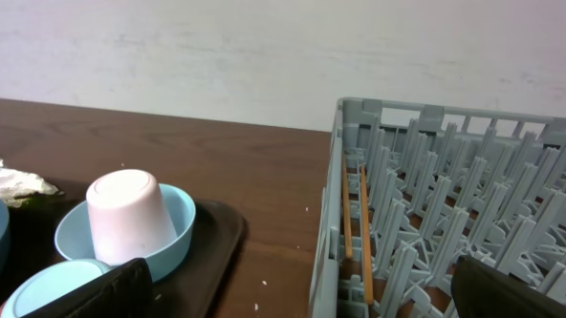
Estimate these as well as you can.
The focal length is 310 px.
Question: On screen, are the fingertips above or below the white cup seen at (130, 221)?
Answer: Below

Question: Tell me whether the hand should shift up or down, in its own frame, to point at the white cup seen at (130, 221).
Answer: Down

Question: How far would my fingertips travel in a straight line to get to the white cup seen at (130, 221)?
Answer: Roughly 207 millimeters

